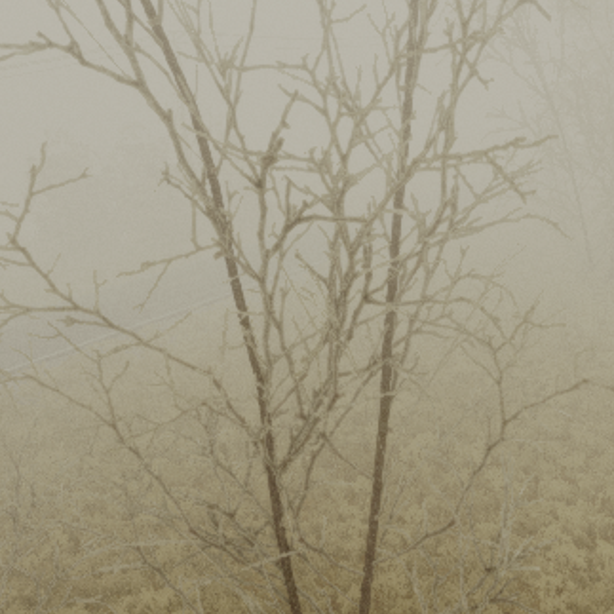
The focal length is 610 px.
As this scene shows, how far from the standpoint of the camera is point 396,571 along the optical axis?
362 inches

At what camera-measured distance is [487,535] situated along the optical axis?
9799 millimetres

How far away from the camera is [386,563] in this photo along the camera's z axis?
9.28 metres

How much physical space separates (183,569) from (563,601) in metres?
5.86

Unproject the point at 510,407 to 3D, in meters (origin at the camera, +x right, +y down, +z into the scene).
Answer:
(4.56, 2.34, 13.74)

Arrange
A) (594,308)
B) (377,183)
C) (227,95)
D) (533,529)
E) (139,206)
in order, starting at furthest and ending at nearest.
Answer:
(377,183)
(139,206)
(594,308)
(533,529)
(227,95)

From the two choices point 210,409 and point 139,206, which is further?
point 139,206

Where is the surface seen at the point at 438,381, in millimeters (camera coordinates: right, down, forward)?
(3333, 1978, 15615)

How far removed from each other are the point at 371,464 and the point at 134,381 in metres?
8.55

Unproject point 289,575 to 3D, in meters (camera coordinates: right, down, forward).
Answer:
(-0.20, 3.03, 6.56)

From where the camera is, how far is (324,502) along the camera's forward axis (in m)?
10.7

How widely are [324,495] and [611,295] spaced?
12846mm

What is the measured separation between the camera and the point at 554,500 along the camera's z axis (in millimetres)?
10820

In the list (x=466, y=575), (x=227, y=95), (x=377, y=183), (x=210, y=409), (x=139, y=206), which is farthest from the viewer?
(x=377, y=183)

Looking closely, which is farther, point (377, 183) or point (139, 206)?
point (377, 183)

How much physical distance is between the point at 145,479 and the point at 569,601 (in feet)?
27.0

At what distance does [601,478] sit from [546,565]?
248 cm

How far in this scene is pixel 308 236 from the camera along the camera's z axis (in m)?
34.5

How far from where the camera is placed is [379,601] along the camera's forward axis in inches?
359

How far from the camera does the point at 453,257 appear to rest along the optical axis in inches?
1041

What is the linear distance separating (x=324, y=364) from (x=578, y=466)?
23.9 feet

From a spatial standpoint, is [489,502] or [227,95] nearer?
[227,95]
